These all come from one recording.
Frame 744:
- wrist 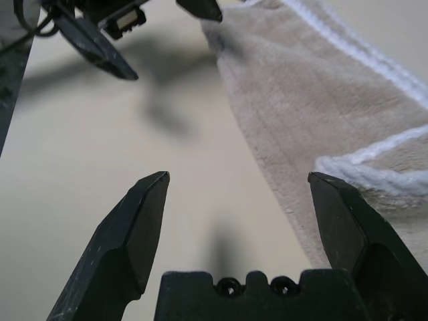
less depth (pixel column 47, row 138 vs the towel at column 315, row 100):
the towel at column 315, row 100
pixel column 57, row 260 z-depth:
17 centimetres
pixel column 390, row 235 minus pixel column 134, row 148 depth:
-14 centimetres
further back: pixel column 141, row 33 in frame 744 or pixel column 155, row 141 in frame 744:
pixel column 141, row 33 in frame 744
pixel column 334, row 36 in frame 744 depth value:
23 centimetres
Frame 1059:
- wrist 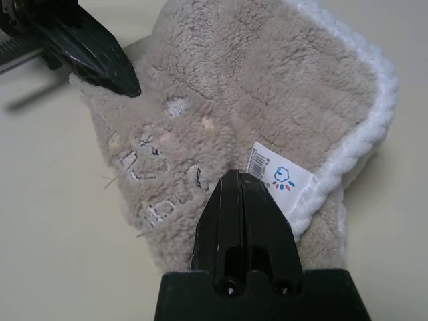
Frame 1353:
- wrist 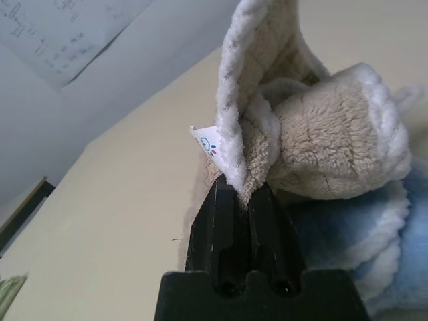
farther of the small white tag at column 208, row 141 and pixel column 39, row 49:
pixel column 39, row 49
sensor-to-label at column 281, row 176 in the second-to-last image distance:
11 centimetres
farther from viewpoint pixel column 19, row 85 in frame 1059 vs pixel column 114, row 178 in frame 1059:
pixel column 19, row 85 in frame 1059
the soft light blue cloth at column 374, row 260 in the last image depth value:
13 centimetres
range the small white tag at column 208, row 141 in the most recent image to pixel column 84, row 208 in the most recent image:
60 centimetres
